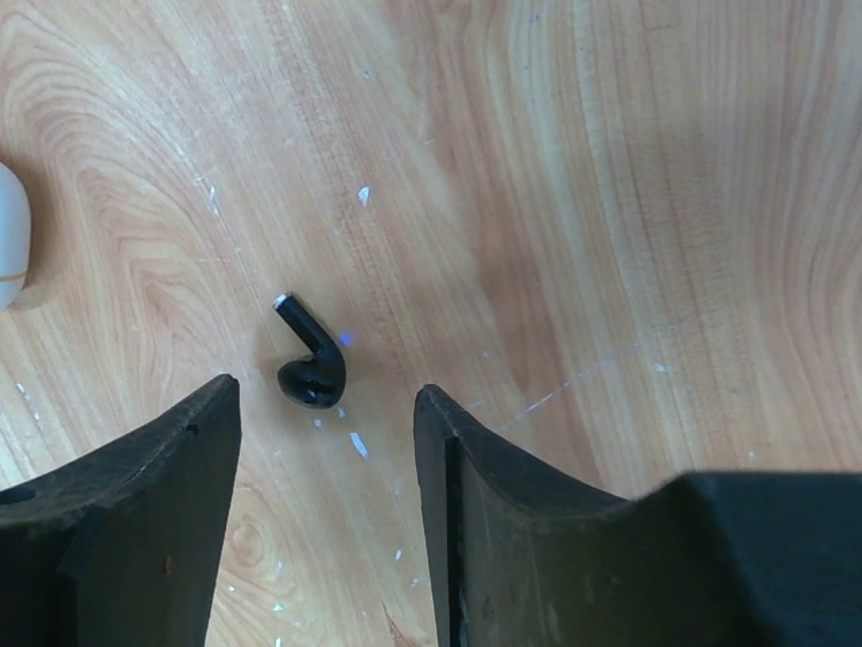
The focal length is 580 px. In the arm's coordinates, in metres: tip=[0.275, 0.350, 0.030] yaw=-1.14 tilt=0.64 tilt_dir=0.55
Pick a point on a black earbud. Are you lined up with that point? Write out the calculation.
Black earbud: pixel (313, 376)
Where the gripper would land if lowered vertically: (329, 379)
Error right in the image ≈ -0.004 m
Error up in the image ≈ 0.001 m
Image right, in the arm's axes = (cos(yaw), sin(yaw)) = (cos(-1.14), sin(-1.14)) = (0.418, -0.909)
Image up, in the arm's axes = (-sin(yaw), cos(yaw)) = (0.909, 0.418)
Move = error right × image right + error up × image up = -0.004 × (0.418, -0.909) + 0.001 × (0.909, 0.418) = (-0.001, 0.004) m
Target = tip + move = (0.275, 0.350) + (-0.001, 0.004) = (0.274, 0.354) m
Length of the move = √((-0.001)² + 0.004²) = 0.004 m
Lined up (within 0.02 m)? 0.004 < 0.02, so yes
